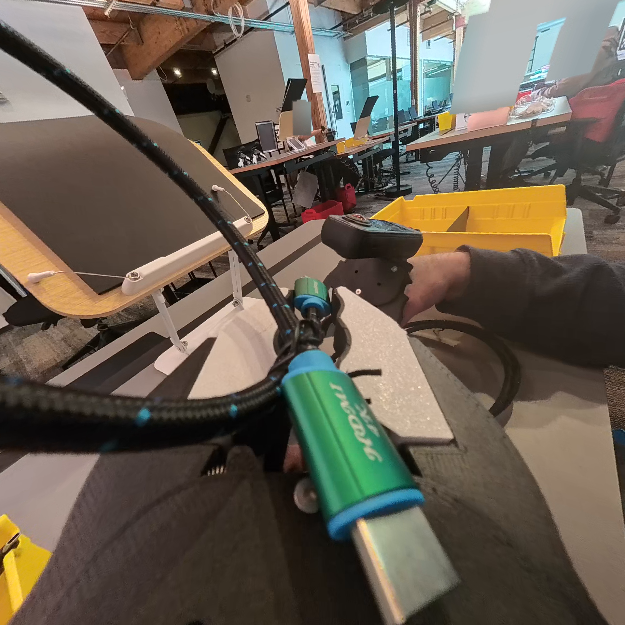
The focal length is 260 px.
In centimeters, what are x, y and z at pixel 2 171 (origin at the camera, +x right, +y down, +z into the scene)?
(-37.4, -17.0, 31.6)

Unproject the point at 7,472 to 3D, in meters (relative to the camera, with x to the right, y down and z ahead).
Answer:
(-0.393, 0.207, 0.338)

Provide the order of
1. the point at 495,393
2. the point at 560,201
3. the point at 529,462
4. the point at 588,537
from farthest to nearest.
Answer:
the point at 560,201 → the point at 495,393 → the point at 529,462 → the point at 588,537

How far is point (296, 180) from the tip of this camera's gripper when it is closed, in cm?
435.8

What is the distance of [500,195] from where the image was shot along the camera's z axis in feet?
1.60

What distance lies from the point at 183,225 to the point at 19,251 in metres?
0.17

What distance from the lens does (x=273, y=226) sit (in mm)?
2762

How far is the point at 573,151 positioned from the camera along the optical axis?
1.76m

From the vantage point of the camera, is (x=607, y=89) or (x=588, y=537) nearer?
(x=588, y=537)

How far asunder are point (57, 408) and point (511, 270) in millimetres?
361

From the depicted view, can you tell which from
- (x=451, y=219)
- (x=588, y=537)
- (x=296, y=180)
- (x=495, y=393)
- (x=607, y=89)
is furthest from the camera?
(x=296, y=180)

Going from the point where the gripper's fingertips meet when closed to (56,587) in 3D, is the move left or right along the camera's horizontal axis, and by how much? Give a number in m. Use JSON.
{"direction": "left", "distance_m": 0.041}

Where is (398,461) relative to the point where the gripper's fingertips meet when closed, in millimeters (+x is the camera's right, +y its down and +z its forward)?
(17, 41, -89)

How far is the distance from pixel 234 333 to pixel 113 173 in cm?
43.4

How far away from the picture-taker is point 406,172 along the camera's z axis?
4.90m

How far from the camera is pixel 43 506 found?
288 mm

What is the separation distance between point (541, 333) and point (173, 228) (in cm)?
48.2

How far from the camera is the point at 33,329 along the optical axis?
8.667ft

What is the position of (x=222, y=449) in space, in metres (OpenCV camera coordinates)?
(-0.021, 0.033, 0.062)

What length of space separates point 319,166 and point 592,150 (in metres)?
2.39

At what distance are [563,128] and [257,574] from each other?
1969 mm

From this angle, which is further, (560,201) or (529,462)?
(560,201)

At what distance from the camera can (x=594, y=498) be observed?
19.3 cm

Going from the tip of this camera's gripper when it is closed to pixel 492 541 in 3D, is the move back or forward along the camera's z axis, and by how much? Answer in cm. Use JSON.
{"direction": "back", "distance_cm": 9.9}

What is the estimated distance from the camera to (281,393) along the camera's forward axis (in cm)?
7.2

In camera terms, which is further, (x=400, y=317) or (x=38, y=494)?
(x=38, y=494)

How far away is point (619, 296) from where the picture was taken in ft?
0.84
